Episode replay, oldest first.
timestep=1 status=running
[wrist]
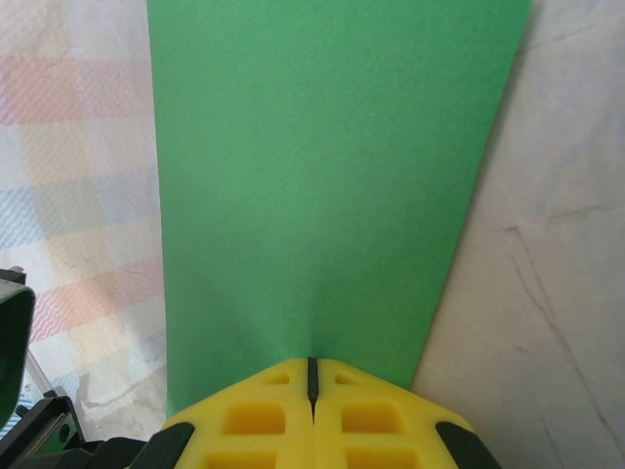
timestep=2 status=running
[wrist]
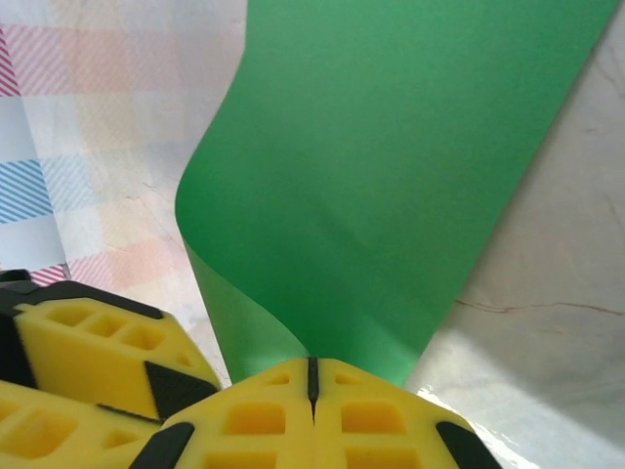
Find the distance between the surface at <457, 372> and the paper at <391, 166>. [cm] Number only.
5.7
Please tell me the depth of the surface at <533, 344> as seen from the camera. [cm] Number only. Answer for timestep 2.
8.3
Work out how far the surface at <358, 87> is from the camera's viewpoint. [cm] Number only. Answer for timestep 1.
6.7
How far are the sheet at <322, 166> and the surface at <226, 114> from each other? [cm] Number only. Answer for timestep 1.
3.2
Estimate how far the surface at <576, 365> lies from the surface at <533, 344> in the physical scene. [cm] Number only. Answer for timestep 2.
0.8
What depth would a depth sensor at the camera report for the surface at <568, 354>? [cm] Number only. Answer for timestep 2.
7.8
